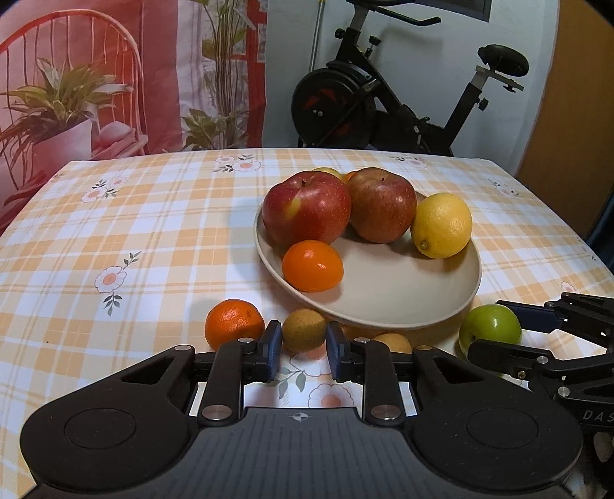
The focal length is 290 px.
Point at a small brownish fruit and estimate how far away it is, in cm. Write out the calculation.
Pixel: (304, 329)
Endpoints: (301, 352), (306, 308)
Span in pixels = sqrt((306 - 301)^2 + (352 - 308)^2) = 44 px
Actual span ≈ 2.4 cm
Depth = focal length * actual span / span in pixels = 290 * 2.4 / 44 = 15.8 cm
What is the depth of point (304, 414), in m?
0.06
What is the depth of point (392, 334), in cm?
16.2
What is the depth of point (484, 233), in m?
0.29
